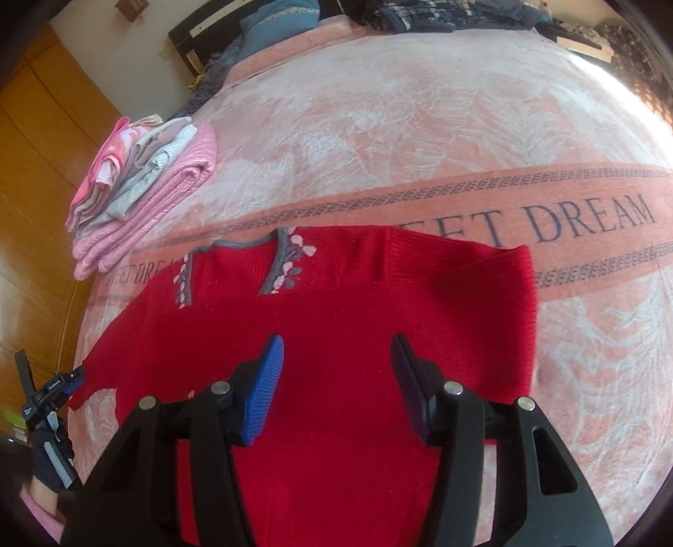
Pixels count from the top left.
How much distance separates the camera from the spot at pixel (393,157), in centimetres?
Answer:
The depth is 27.3 centimetres.
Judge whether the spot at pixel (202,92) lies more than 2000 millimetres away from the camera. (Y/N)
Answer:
N
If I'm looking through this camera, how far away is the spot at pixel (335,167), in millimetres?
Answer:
Somewhere near 298 millimetres.
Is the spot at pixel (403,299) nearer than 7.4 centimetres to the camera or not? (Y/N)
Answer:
N
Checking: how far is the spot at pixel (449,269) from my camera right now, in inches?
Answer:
7.2 inches from the camera.
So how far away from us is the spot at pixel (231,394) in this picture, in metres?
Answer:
It's roughly 0.076 metres from the lens.
